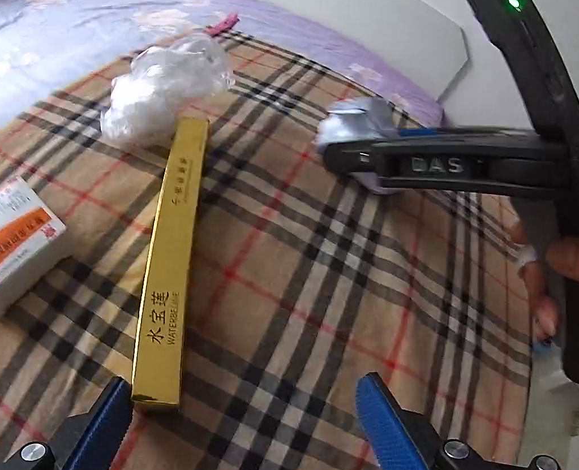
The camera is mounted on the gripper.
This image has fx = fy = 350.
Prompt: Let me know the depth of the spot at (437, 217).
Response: ~23.0 centimetres.

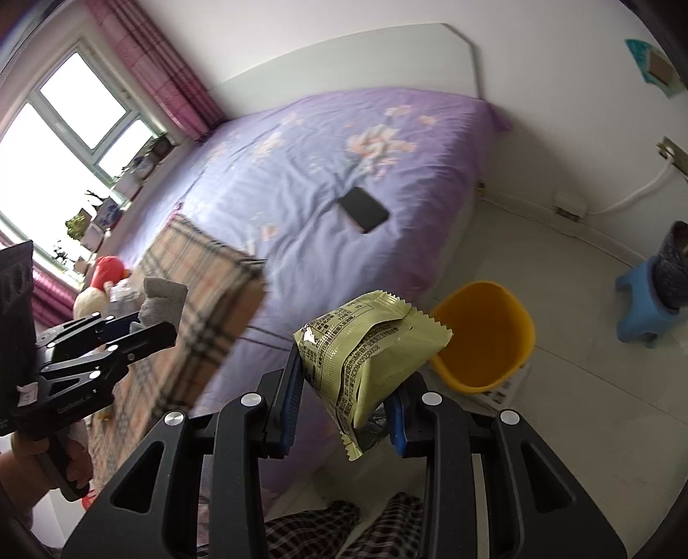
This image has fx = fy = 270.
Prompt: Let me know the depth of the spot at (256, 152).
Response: ~105.7 centimetres.

